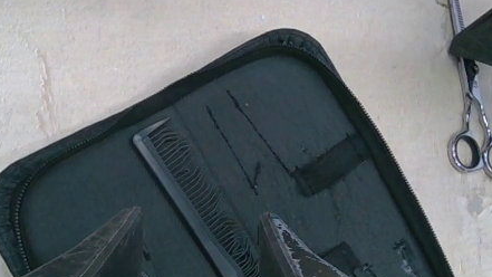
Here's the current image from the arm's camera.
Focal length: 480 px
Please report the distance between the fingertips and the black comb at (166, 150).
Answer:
I estimate 10.3 centimeters.
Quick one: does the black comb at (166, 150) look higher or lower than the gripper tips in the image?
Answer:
The black comb at (166, 150) is higher in the image.
